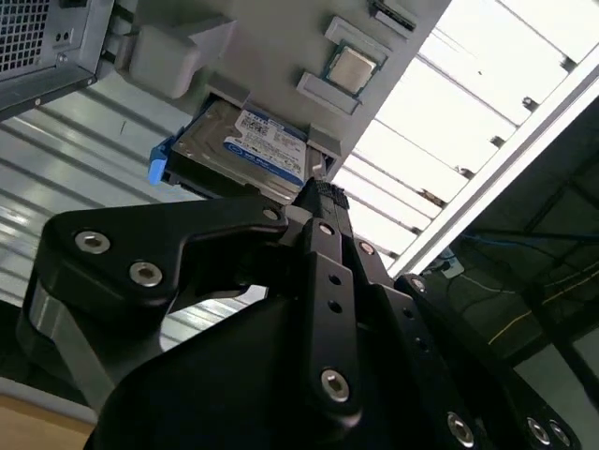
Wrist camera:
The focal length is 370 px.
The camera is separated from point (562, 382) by 59 inches.
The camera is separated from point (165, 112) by 14 inches.
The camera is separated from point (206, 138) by 9 inches.
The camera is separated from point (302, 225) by 5 inches.
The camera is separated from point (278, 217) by 4 inches.
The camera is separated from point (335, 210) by 6 inches.
